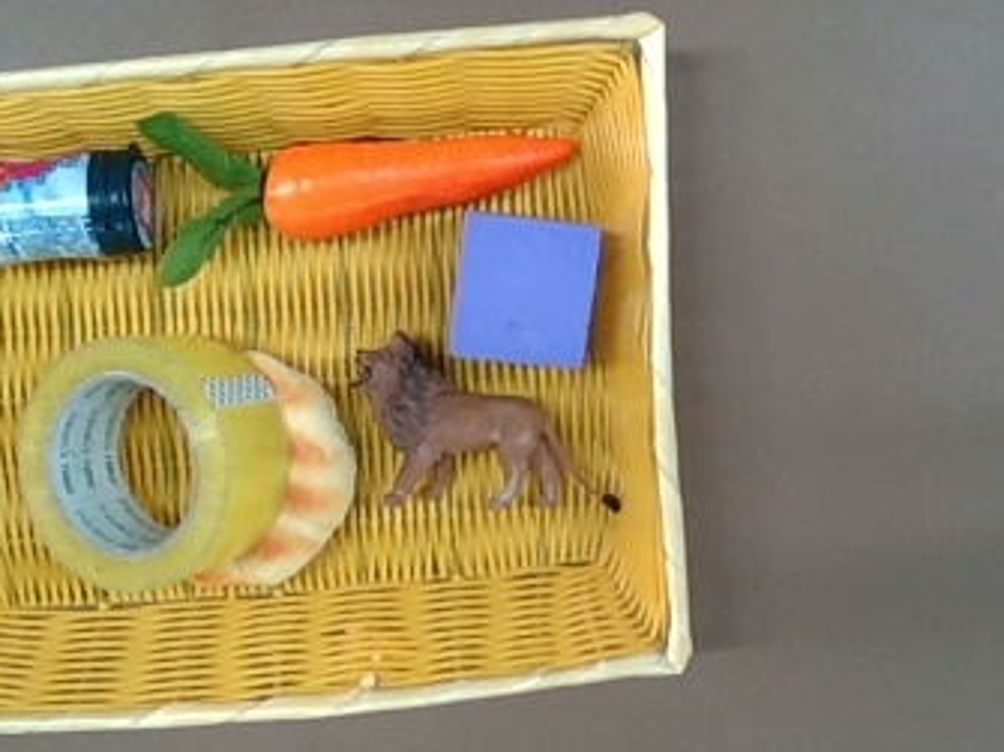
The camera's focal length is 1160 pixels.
the purple cube z-depth (millimeters): 499
camera-to-tape at <100, 531> distance (millimeters): 521
estimated depth of the brown lion toy (millimeters): 538
